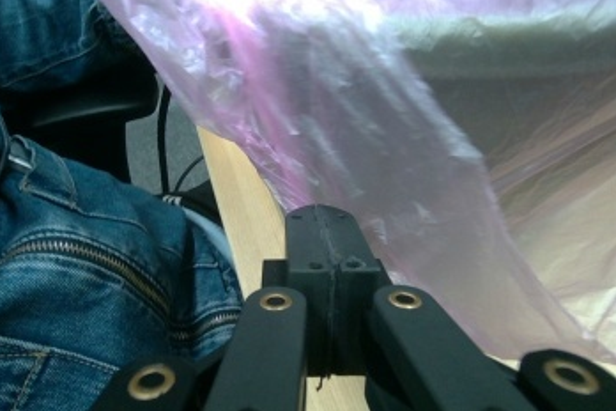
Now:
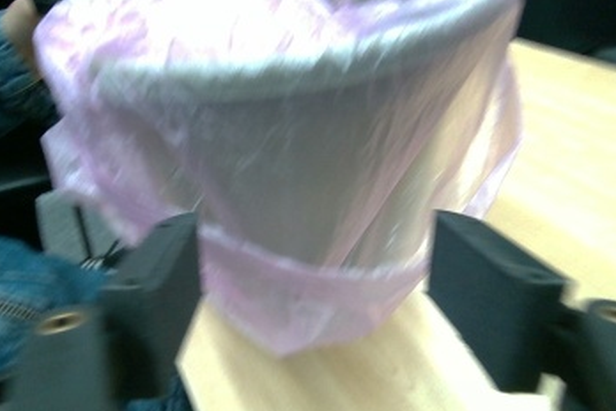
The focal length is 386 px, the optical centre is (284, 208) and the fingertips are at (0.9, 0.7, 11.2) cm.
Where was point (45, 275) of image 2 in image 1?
[130, 213]
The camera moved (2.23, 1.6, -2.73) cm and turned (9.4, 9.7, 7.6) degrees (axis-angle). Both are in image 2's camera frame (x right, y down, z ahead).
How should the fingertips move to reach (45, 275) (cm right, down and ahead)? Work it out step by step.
In image 1: (130, 213)
Lens distortion: small
With the camera's turn undone = (130, 213) rotated by (-9.4, -9.7, -7.6) degrees = (50, 308)
Shift in y = 308 - 275 = 33 px
Pixels from centre = 308 - 208 = 100 px
Depth = (focal length * move down - pixels from centre * move ahead) / shift = (386 * 1.6 - 100 * (-2.73)) / 33 = (617.6 - (-273)) / 33 = 890.6 / 33 = 27.0 cm
Right of the camera: about -16.9 cm
Down from the camera: about 4.7 cm
Offset = (right, down, depth) - fingertips = (-16.9, 4.7, 27.0) - (0.9, 0.7, 11.2) = (-17.8, 4.0, 15.8) cm
Between the fingers? no
